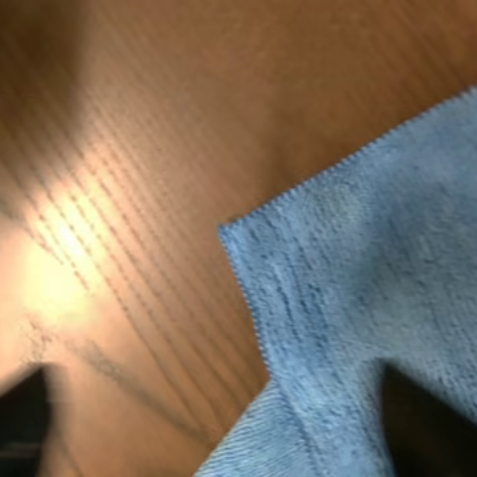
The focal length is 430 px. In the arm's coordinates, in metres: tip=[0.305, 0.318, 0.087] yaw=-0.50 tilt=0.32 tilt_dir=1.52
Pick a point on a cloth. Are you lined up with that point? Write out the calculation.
Cloth: at (437, 260)
Where the gripper would land: (237, 286)
Offset right in the picture ~ 0.081 m
Offset up in the picture ~ 0.015 m
Picture right, in the arm's axes = (cos(yaw), sin(yaw)) = (cos(-0.50), sin(-0.50)) = (0.878, -0.479)
Picture up, in the arm's axes = (-sin(yaw), cos(yaw)) = (0.479, 0.878)
Move = offset right * picture right + offset up * picture up = 0.081 * (0.878, -0.479) + 0.015 * (0.479, 0.878) = (0.078, -0.026) m
Goal = tip + move = (0.305, 0.318) + (0.078, -0.026) = (0.383, 0.292) m
Distance to move = sqrt(0.078**2 + (-0.026)**2) = 0.082 m
Lined up (within 0.02 m)? 0.082 >= 0.02, so no
